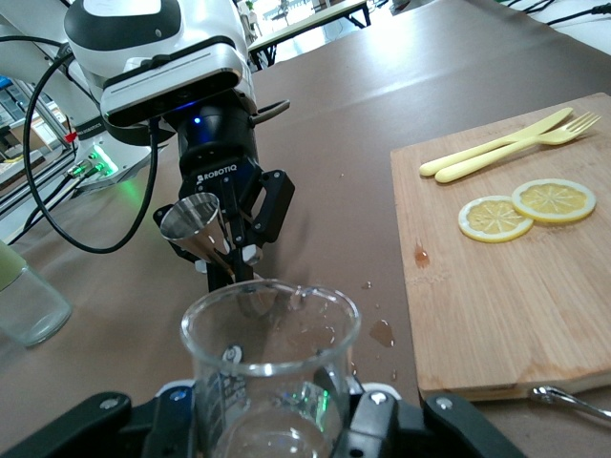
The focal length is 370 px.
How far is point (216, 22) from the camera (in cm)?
38.7
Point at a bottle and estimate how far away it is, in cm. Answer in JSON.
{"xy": [34, 310], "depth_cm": 45.5}
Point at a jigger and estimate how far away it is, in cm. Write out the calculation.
Location: (192, 224)
Opposite edges: (193, 253), (219, 205)
Span in pixels = sqrt((219 - 193)^2 + (253 - 205)^2) = 55 px
Real span ≈ 4.3 cm
Distance from the camera = focal length * real span / span in pixels = 370 * 4.3 / 55 = 28.9 cm
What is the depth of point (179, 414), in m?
0.11
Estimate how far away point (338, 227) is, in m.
0.42
